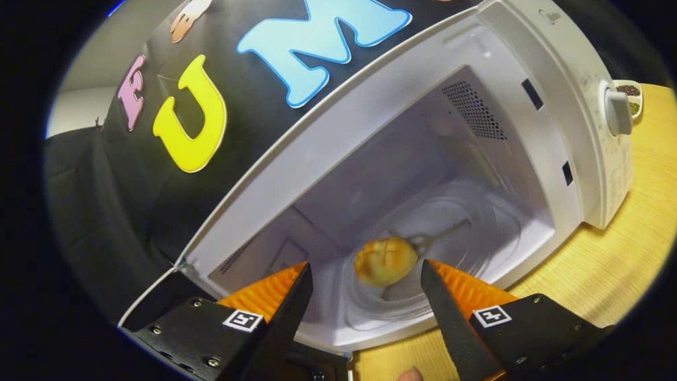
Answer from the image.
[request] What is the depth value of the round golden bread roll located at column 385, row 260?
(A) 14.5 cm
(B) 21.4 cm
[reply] (B)
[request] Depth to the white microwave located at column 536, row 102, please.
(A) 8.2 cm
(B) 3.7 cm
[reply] (A)
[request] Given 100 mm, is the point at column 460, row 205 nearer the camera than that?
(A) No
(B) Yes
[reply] (A)
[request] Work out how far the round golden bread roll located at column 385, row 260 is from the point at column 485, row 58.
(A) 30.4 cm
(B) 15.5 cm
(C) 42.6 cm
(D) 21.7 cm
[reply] (D)
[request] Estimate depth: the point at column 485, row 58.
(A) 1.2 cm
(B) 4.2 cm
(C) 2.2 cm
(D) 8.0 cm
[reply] (D)
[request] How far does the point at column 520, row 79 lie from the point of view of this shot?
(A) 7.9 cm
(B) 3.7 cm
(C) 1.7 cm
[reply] (A)
